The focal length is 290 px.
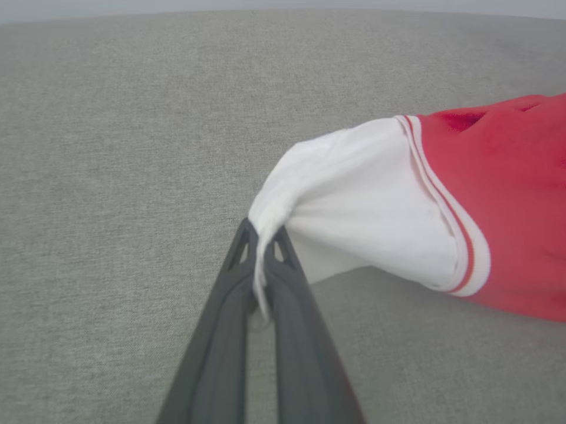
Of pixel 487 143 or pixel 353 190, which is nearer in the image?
pixel 353 190

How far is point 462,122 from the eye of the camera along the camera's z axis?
19.1cm

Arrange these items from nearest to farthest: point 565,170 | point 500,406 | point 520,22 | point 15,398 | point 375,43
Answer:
point 15,398 → point 500,406 → point 565,170 → point 375,43 → point 520,22

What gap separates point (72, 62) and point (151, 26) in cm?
8.9

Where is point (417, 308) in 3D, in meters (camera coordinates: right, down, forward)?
(0.081, 0.059, 0.177)

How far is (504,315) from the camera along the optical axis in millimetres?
182

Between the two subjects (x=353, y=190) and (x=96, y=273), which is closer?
(x=353, y=190)

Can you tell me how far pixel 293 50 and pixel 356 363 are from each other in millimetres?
275

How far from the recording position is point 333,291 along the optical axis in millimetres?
174

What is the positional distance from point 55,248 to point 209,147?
0.387 ft

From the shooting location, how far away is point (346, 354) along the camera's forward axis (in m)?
0.164

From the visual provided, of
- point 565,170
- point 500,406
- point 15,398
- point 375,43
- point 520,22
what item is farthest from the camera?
point 520,22

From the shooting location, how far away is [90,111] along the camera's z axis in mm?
223

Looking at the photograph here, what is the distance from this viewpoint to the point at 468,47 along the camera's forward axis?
1.033 feet

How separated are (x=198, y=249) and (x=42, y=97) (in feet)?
0.652

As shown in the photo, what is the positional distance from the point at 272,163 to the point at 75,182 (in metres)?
0.137

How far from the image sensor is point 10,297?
15.7 cm

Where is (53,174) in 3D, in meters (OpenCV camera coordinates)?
(-0.161, -0.026, 0.193)

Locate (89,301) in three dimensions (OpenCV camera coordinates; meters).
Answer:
(-0.110, 0.051, 0.160)

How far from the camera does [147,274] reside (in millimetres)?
168

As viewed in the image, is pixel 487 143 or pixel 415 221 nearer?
pixel 415 221

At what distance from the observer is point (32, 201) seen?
0.183 metres

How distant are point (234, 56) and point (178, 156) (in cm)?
12.9
